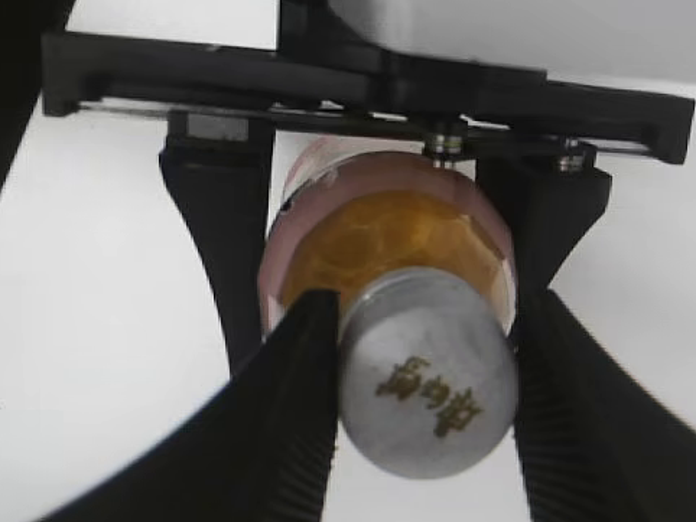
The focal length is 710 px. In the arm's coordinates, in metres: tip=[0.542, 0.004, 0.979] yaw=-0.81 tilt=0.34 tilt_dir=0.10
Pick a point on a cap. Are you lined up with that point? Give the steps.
Cap: at (426, 379)
Spot straight below the gripper: (430, 347)
Offset right in the image ≈ -0.002 m
Offset up in the image ≈ -0.001 m
Image right, in the arm's axes = (cos(yaw), sin(yaw)) = (cos(-0.81), sin(-0.81)) = (0.689, -0.724)
Image up, in the arm's axes = (-sin(yaw), cos(yaw)) = (0.724, 0.689)
Move = offset right · image right + offset up · image up = -0.002 · (0.689, -0.724) + (-0.001) · (0.724, 0.689) = (-0.002, 0.001) m
Goal = tip + move = (0.542, 0.004) + (-0.002, 0.001) = (0.540, 0.005) m
Length of the move = √((-0.002)² + 0.001²) = 0.002 m
Lined up (within 0.02 m)? 0.002 < 0.02, so yes
